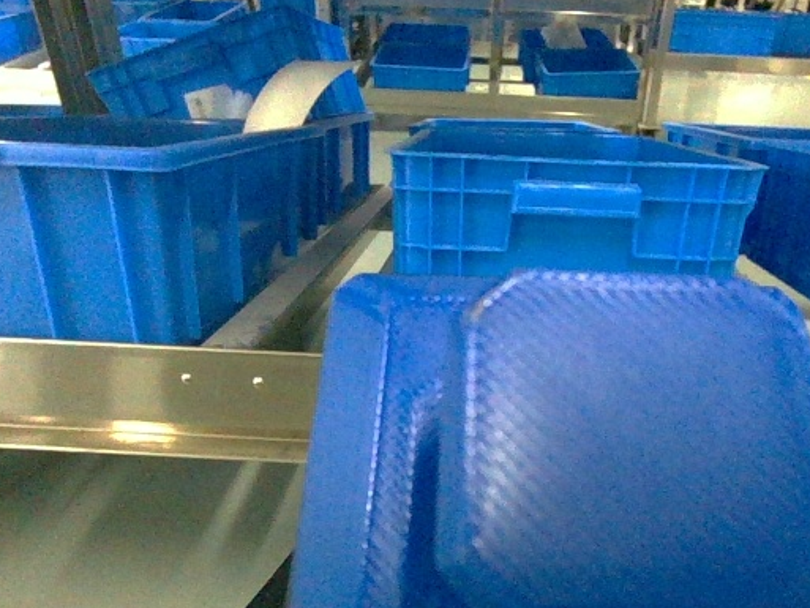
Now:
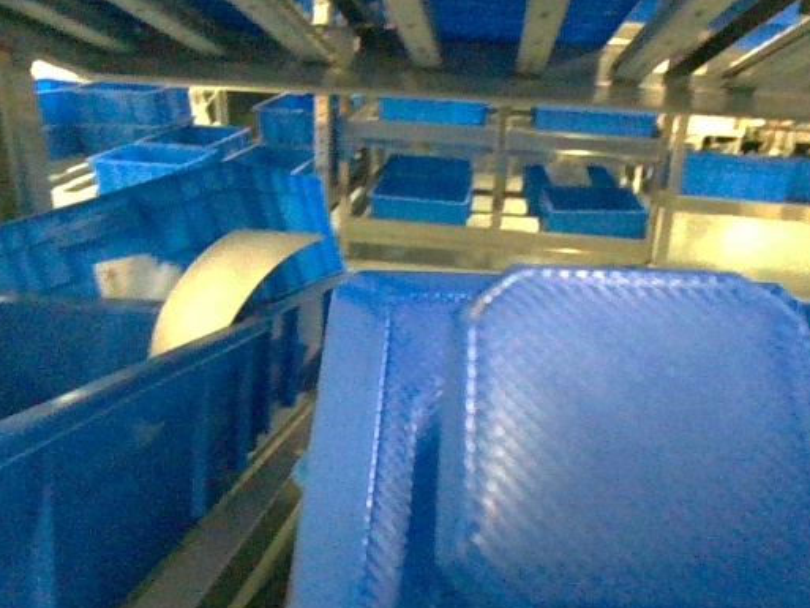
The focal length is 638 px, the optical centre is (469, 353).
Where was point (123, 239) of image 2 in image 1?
[205, 72]
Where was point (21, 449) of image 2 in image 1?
[225, 154]
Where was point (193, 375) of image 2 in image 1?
[287, 150]
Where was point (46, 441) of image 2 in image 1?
[233, 155]
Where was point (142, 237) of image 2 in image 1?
[220, 71]
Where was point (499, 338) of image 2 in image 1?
moved
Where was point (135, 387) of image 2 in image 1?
[264, 142]
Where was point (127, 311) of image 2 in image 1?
[218, 126]
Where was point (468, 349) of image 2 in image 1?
moved
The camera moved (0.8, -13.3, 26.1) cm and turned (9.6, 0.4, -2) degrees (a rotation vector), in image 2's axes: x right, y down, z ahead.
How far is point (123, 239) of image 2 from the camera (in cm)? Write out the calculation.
Same point in image 1: (205, 72)
Lens distortion: small
With the camera's turn undone = (205, 72) rotated by (-9.6, -0.4, 2) degrees = (223, 183)
Parallax in x = 223 - 123 = 100 px
Pixels from centre = 223 - 469 = -246 px
Depth = (focal length * move right - pixels from centre * move ahead) / parallax = (638 * 0.8 - (-246) * 26.1) / 100 = (510.4 - (-6420.6)) / 100 = 6931 / 100 = 69.3 cm
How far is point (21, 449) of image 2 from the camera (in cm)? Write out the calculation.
Same point in image 1: (225, 154)
Lens distortion: small
With the camera's turn undone = (225, 154) rotated by (-9.6, -0.4, 2) degrees = (234, 258)
Parallax in x = 234 - 21 = 213 px
Pixels from centre = 234 - 469 = -235 px
Depth = (focal length * move right - pixels from centre * move ahead) / parallax = (638 * 0.8 - (-235) * 26.1) / 213 = (510.4 - (-6133.5)) / 213 = 6643.9 / 213 = 31.2 cm
